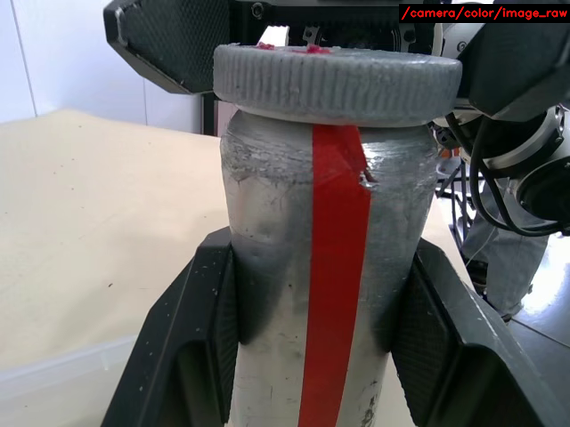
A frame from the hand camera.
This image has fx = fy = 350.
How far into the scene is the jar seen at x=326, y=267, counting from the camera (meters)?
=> approximately 0.064 m
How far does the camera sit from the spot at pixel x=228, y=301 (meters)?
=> approximately 0.072 m
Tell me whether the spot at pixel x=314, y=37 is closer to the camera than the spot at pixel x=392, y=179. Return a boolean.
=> false
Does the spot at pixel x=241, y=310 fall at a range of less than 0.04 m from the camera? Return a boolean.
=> false
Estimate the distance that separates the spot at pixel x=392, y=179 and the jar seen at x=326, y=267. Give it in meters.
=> approximately 0.020 m
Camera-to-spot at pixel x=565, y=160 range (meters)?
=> approximately 0.254 m
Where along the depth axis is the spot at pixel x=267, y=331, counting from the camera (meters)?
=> approximately 0.075 m
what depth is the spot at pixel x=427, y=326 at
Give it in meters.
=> approximately 0.065 m
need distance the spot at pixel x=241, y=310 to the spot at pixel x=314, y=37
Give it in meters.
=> approximately 0.090 m
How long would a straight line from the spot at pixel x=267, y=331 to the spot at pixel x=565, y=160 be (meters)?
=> approximately 0.284 m
